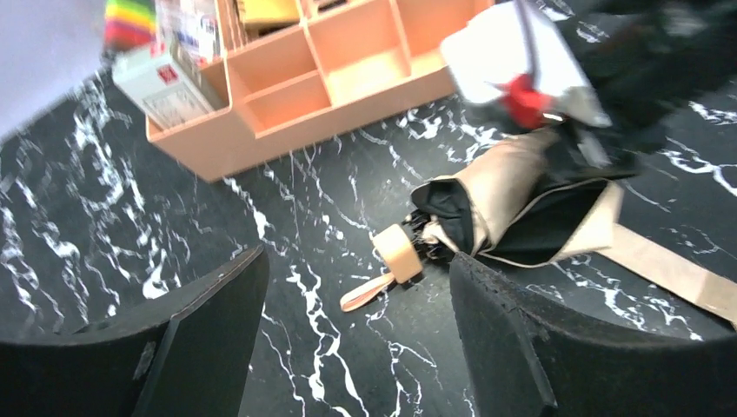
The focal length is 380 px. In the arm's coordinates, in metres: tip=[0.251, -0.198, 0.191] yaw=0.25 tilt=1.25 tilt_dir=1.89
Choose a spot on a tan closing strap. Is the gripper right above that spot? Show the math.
Tan closing strap: pixel (705, 288)
Where the gripper would land: (400, 310)
Gap right in the picture ≈ 0.224 m
Gap up in the picture ≈ 0.009 m
Picture right, in the arm's axes = (cos(yaw), sin(yaw)) = (cos(0.25), sin(0.25)) = (0.969, 0.247)
Picture up, in the arm's axes = (-sin(yaw), cos(yaw)) = (-0.247, 0.969)
Move = gap right × picture right + gap up × picture up = 0.224 × (0.969, 0.247) + 0.009 × (-0.247, 0.969) = (0.215, 0.064) m
Target = tip + move = (0.251, -0.198) + (0.215, 0.064) = (0.466, -0.134) m
Distance to move = √(0.215² + 0.064²) = 0.224 m
Lined up (within 0.02 m)? 0.224 ≥ 0.02, so no
